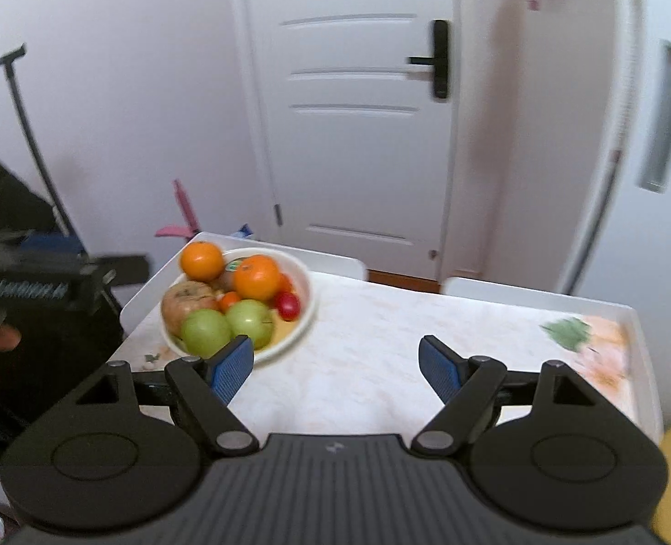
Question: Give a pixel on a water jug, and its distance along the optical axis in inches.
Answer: The camera can't see the water jug from here.

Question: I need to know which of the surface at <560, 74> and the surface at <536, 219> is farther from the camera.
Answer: The surface at <536, 219>

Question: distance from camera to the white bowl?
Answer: Approx. 15.9 inches

